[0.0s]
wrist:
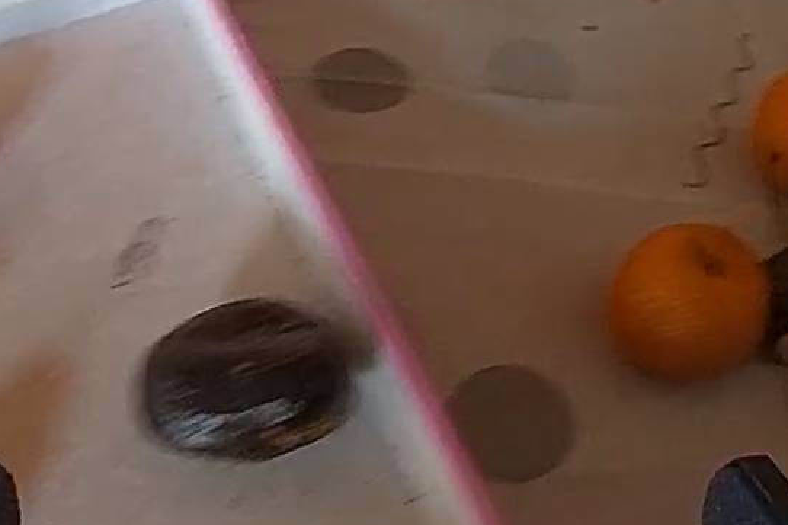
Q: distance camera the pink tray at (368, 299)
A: 19.1 cm
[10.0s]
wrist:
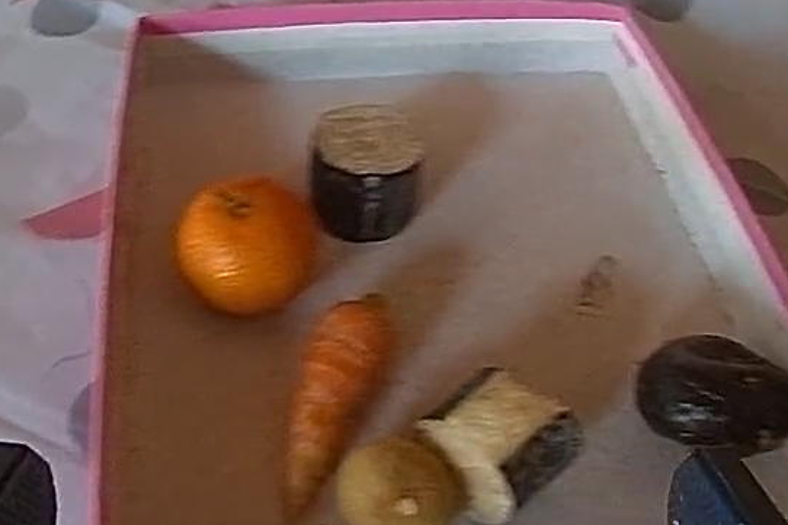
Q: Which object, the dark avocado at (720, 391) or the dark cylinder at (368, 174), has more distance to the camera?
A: the dark cylinder
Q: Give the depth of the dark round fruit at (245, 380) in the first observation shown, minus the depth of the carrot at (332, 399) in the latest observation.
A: -4.8 cm
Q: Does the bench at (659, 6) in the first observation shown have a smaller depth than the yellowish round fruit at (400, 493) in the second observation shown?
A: no
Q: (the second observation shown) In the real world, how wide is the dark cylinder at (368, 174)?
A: 3.5 cm
